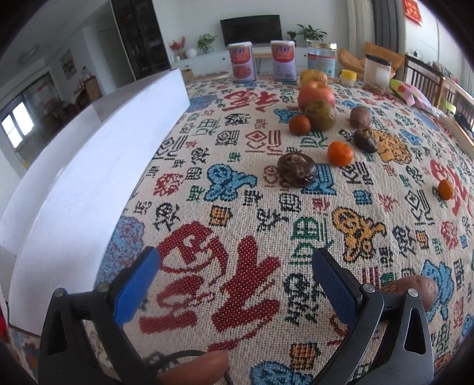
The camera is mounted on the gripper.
Calculate the distance from the dark wrinkled fruit seen at <297, 170> to the green-brown fruit seen at <320, 115>.
The distance is about 4.5 inches.
Jaw opening for the dark wrinkled fruit seen at <297, 170>?
1.7 inches wide.
